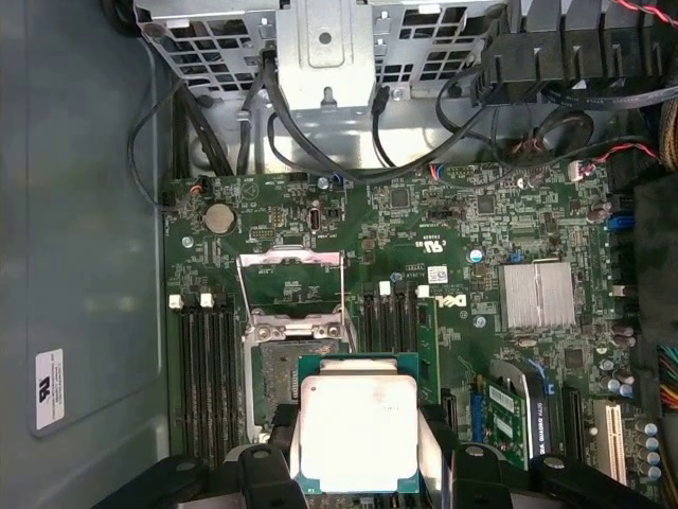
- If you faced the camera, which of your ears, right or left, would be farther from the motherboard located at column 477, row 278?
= right
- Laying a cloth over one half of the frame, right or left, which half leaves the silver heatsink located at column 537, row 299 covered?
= right
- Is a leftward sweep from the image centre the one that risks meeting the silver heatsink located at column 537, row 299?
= no
